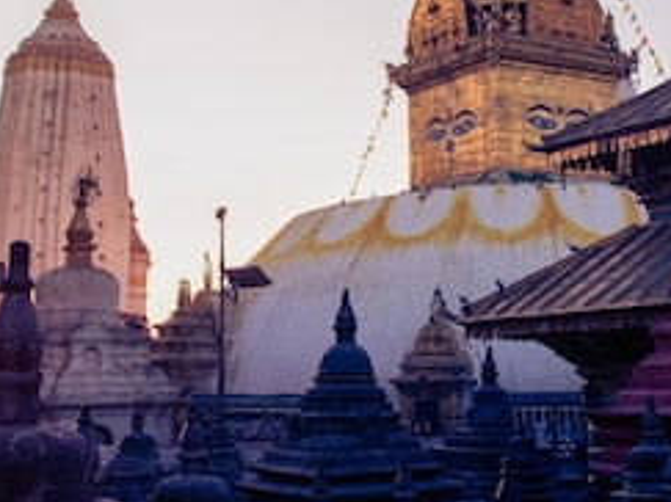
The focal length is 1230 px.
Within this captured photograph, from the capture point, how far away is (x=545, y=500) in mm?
13952

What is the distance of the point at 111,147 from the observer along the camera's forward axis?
44.8 meters

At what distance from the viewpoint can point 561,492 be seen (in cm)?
1371

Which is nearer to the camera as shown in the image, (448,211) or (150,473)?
(150,473)

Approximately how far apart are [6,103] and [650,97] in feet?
97.7

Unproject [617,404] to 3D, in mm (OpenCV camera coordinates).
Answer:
(2881, 1564, 12517)

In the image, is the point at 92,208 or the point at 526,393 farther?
the point at 92,208

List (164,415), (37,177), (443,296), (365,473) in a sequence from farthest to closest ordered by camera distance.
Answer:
1. (37,177)
2. (443,296)
3. (164,415)
4. (365,473)

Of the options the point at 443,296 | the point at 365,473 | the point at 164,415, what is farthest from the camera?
the point at 443,296

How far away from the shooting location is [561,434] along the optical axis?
2707 cm

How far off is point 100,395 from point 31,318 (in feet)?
77.1

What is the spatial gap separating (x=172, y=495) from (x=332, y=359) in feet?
18.0

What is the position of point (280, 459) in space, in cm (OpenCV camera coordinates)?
(-59, 230, 1404)

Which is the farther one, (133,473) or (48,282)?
(48,282)

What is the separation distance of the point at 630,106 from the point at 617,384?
18.1ft

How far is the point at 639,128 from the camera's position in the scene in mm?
19114

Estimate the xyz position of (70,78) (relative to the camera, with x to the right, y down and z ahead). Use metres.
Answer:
(-9.34, -6.17, 44.49)

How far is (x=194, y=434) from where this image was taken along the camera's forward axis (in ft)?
49.1

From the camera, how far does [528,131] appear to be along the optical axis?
1582 inches

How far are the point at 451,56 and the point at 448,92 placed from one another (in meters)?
1.34

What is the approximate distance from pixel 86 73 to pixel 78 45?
1.20 metres

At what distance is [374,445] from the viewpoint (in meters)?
13.9

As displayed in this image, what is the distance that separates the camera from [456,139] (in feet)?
136
